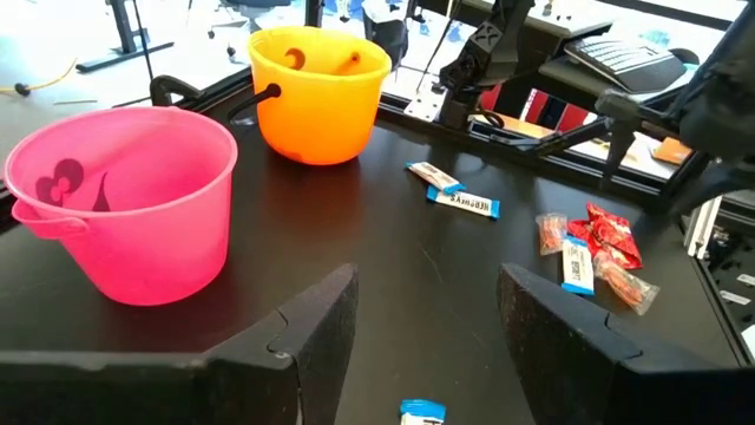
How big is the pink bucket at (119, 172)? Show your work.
True size ~ 16.2 cm
Edge pixels: (120, 109), (120, 301)
Size in the image = 301 - 109 = 192 px
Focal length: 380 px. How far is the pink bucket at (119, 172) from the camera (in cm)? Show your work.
Distance = focal length * true size / size in the image = 380 * 16.2 / 192 = 32.1 cm
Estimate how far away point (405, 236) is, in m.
0.436
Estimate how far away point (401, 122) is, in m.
0.639
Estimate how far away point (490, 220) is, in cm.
48.6
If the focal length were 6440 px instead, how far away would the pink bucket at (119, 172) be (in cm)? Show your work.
Distance = focal length * true size / size in the image = 6440 * 16.2 / 192 = 543.4 cm
